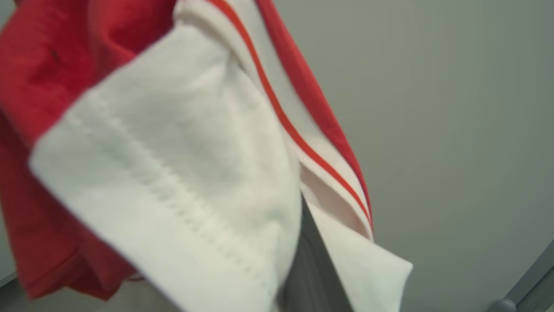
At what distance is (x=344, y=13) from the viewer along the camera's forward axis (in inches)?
18.88

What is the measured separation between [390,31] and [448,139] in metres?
0.221

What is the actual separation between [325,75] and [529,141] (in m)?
0.363

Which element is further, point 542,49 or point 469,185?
point 469,185

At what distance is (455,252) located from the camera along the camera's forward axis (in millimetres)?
564

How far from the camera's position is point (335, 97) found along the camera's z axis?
541 mm

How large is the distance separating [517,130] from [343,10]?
358 mm

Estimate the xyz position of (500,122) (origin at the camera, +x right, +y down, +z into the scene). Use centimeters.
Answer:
(37.9, -5.6, 46.4)

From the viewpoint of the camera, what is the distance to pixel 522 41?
0.413m

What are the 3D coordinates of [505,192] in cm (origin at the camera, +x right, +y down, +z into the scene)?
(41.2, 6.6, 49.8)

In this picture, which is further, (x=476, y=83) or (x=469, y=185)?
(x=469, y=185)

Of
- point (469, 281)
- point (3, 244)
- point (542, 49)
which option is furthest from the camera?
point (469, 281)

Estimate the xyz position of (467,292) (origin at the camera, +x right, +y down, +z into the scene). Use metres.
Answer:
(0.402, 0.289, 0.583)

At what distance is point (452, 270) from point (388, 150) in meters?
0.292

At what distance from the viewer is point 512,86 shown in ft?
1.443

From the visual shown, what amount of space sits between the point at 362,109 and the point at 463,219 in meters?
0.291

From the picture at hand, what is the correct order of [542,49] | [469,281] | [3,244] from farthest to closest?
[469,281] → [3,244] → [542,49]

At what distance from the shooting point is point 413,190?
0.554 meters

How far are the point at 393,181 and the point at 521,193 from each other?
8.38 inches

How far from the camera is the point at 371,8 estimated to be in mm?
464

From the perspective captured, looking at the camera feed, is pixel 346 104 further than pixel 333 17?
Yes

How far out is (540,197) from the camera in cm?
48.0

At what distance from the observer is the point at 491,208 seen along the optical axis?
513mm
